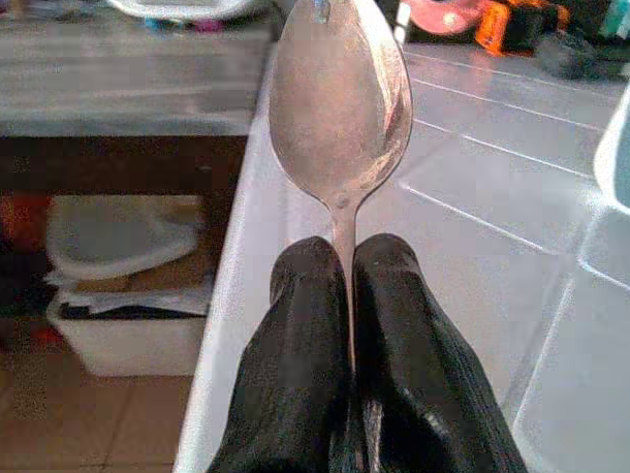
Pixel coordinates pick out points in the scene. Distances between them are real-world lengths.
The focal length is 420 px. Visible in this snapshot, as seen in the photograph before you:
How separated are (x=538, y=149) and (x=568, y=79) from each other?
24.5 cm

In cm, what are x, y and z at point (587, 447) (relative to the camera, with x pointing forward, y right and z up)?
(12.9, 8.4, -6.5)

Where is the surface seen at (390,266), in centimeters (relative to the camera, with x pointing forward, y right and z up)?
(8.2, 1.5, -0.6)

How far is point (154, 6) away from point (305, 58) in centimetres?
66.4

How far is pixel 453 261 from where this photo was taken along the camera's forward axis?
0.667ft

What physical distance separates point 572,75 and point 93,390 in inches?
41.57

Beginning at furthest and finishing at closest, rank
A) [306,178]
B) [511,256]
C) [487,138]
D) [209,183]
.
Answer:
[209,183] → [487,138] → [511,256] → [306,178]

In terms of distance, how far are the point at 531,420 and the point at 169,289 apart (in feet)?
2.60

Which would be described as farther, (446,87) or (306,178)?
(446,87)

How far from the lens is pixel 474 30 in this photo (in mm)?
594

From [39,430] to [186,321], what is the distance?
39.0 centimetres

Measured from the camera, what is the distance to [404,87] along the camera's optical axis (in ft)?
0.39

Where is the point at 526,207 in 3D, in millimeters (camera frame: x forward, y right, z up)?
(247, 125, 17)

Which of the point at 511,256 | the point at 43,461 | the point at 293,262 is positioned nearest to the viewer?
the point at 293,262

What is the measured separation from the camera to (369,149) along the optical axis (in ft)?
0.39

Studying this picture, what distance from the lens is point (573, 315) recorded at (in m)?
0.18

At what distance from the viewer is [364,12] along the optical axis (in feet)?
0.38

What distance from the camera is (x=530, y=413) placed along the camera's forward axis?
0.14m

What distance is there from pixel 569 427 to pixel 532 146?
0.24m

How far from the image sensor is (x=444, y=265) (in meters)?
0.20

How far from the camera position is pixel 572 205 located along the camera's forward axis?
0.25 meters

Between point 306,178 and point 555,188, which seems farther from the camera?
point 555,188
